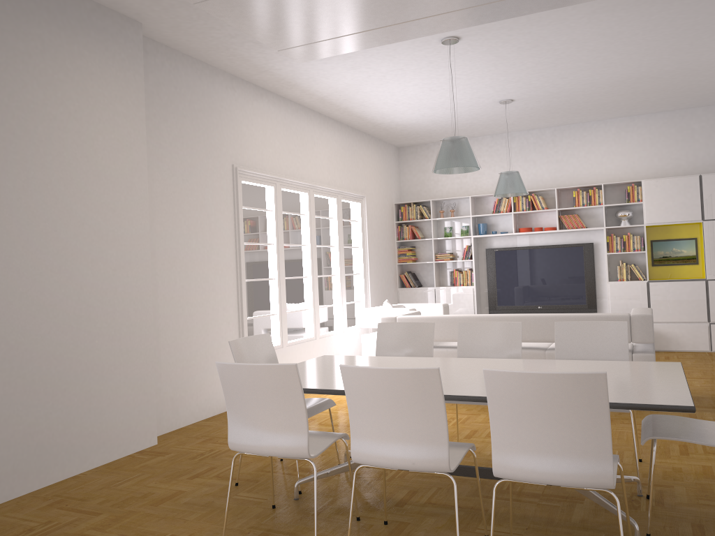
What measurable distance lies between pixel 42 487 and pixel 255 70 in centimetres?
435

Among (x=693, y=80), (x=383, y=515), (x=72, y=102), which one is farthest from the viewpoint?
(x=693, y=80)

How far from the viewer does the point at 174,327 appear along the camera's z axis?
560cm

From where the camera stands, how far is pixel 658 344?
29.1ft

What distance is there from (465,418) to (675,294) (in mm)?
4925

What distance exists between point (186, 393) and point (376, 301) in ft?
14.8

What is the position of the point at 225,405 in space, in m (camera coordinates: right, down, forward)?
(-1.32, 1.51, 6.20)

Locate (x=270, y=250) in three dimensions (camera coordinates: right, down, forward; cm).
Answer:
(-101, -5, 718)

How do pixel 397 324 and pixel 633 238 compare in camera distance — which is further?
pixel 633 238

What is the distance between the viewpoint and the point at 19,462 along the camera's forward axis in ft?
13.1

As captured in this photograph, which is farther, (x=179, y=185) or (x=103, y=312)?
(x=179, y=185)

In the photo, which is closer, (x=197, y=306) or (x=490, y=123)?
(x=197, y=306)

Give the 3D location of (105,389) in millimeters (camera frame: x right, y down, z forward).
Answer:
(-1889, 1003, 4632)

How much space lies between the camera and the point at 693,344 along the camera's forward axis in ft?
28.5

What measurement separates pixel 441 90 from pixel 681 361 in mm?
4607

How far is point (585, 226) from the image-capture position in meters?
9.37

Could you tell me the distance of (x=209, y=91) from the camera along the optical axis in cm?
622

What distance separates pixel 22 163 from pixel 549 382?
360 cm

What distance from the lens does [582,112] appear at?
8.97m

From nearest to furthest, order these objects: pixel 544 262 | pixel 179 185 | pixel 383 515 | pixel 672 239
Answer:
pixel 383 515 → pixel 179 185 → pixel 672 239 → pixel 544 262

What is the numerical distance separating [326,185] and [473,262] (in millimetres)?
3024

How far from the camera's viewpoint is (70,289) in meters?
4.40

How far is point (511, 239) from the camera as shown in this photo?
33.0 ft
